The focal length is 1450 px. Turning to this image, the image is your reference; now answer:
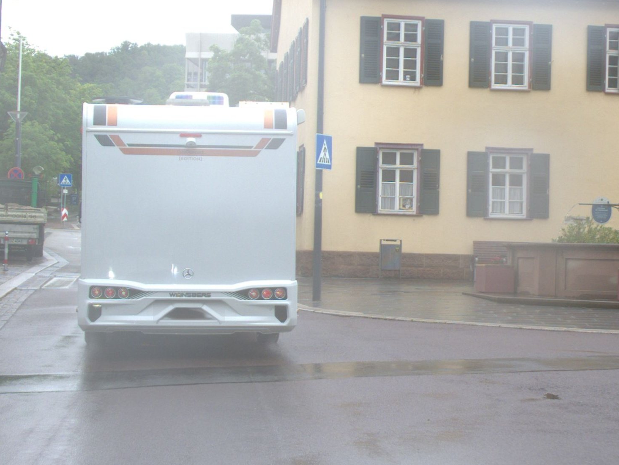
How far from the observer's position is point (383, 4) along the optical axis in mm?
34238

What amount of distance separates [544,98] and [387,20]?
4200 millimetres

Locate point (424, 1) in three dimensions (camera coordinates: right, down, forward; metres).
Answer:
(2.73, -5.45, 34.32)

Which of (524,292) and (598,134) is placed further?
(598,134)

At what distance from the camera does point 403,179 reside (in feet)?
129

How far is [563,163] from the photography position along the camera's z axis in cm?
3453

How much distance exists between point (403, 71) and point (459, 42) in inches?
275

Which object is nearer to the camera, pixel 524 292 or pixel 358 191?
pixel 524 292

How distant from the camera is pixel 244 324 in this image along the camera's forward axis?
1451cm

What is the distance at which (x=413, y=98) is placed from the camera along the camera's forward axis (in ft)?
113

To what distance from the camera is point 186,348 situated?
567 inches

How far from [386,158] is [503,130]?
9.51ft

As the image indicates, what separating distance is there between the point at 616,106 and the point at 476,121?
3.44m

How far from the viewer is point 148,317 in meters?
14.4

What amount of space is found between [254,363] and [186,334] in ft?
2.40

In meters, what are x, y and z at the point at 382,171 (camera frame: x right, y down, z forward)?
(1.72, -1.43, 34.16)

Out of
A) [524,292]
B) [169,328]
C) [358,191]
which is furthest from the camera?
[358,191]

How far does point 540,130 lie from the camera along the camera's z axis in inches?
1361

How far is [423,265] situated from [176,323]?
20153 mm

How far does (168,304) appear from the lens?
47.4 ft

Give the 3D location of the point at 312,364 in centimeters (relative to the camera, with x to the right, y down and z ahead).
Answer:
(3, 131, 1454)

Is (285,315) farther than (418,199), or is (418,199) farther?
(418,199)

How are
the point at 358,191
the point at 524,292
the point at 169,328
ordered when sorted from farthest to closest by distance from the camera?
the point at 358,191
the point at 524,292
the point at 169,328
